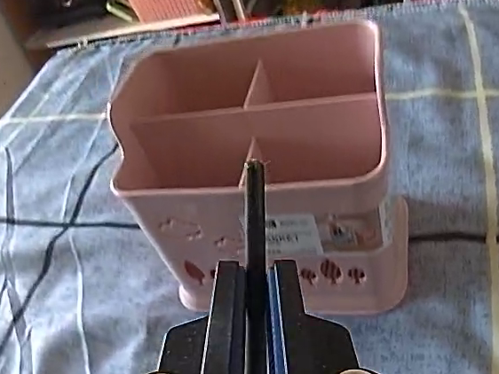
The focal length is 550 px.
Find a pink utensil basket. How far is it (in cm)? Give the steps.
Location: (176, 120)
Opposite edges: (120, 197), (388, 164)
Span in the image = √((388 - 120)² + (197 - 164)²) = 270 px
True span ≈ 14.4 cm
Depth = focal length · true span / span in the image = 550 · 14.4 / 270 = 29.3 cm
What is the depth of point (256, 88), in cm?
30.9
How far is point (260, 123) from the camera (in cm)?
29.2
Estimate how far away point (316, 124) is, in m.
0.28
